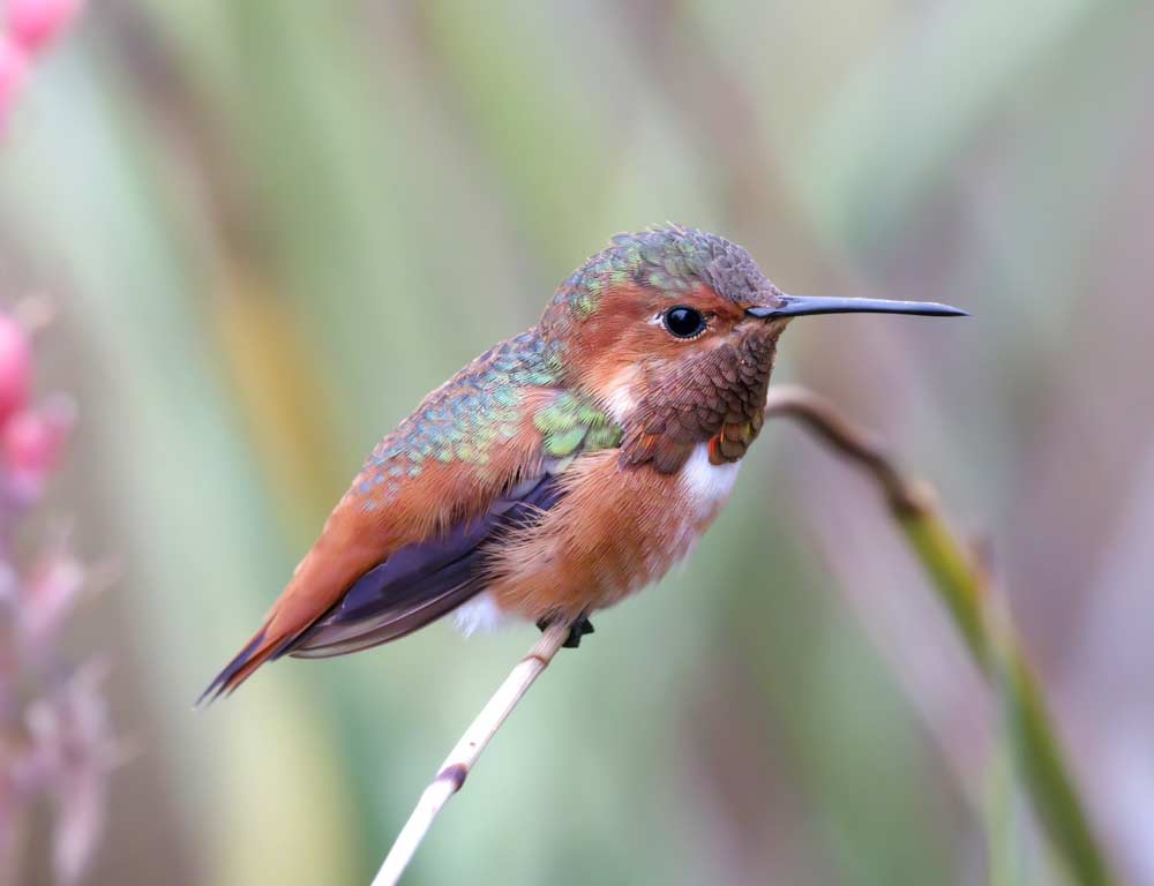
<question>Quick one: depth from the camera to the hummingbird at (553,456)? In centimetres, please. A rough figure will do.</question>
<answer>18 centimetres</answer>
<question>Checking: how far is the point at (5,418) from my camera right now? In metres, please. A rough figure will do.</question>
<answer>0.17 metres</answer>
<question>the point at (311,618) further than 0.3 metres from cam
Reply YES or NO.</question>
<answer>NO</answer>
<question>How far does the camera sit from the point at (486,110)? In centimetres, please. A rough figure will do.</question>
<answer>22 centimetres</answer>
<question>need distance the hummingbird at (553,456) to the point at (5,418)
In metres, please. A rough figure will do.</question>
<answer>0.05 metres</answer>
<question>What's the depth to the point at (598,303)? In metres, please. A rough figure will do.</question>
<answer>0.18 metres</answer>
